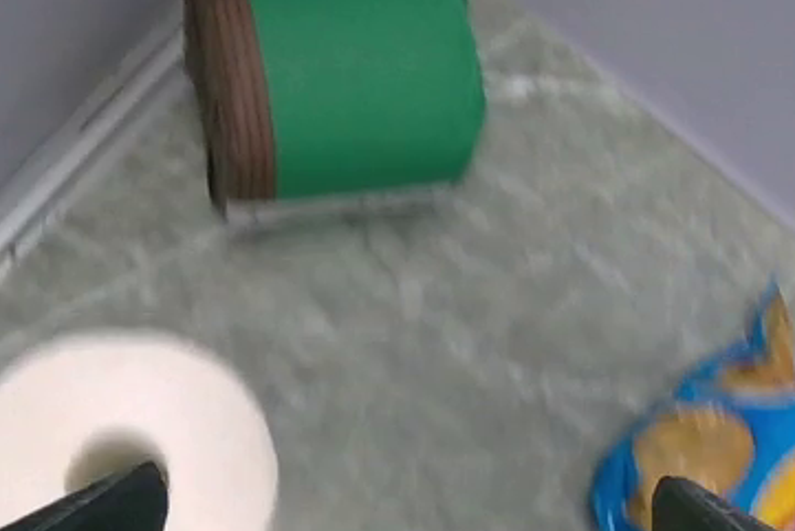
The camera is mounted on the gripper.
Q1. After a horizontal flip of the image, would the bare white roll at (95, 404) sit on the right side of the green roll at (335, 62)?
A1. yes

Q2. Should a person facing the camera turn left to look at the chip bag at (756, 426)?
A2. yes

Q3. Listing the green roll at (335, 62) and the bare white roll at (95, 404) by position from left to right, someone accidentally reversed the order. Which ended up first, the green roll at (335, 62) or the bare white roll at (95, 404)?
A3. the green roll

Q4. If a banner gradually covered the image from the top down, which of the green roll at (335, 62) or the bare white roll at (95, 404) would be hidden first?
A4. the green roll

